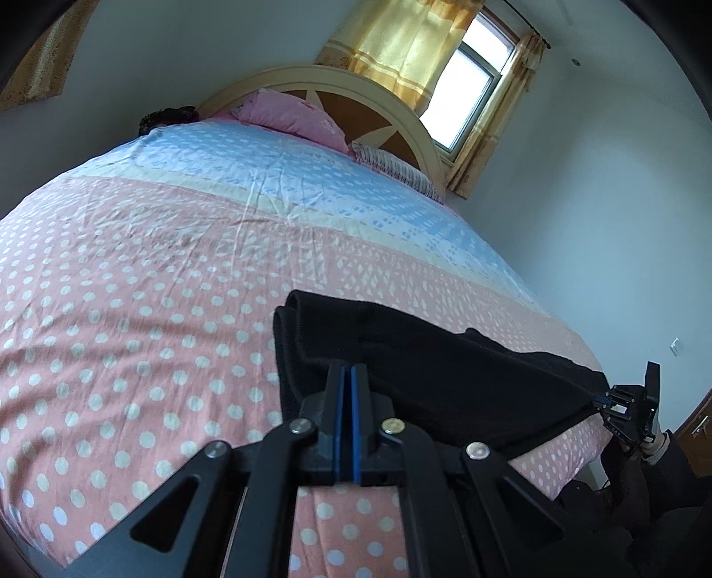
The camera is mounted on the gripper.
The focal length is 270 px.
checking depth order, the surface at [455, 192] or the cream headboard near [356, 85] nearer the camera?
The cream headboard near [356, 85].
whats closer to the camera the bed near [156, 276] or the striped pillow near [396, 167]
The bed.
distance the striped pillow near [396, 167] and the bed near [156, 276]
About 5.5 feet.
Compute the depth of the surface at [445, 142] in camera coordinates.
About 6.3 feet.
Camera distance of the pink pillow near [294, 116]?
About 3.7 feet.
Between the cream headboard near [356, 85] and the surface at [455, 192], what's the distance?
About 3.9 feet.
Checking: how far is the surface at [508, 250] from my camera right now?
About 6.9 feet.
